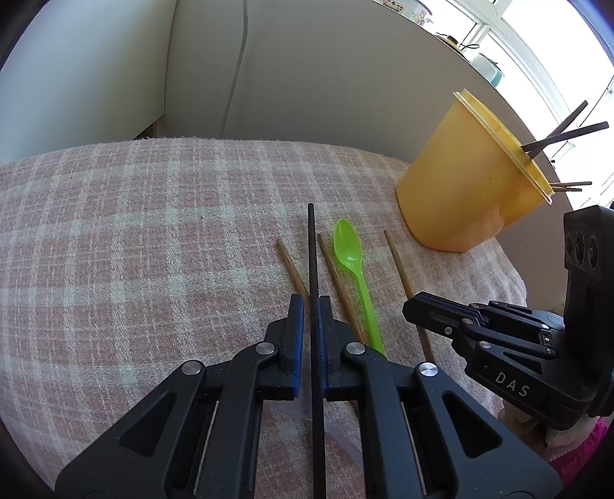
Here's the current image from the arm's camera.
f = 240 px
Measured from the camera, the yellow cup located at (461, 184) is 0.15m away.
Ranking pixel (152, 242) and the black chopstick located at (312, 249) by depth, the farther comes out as the black chopstick located at (312, 249).
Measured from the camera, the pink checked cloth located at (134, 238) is 0.12m away.
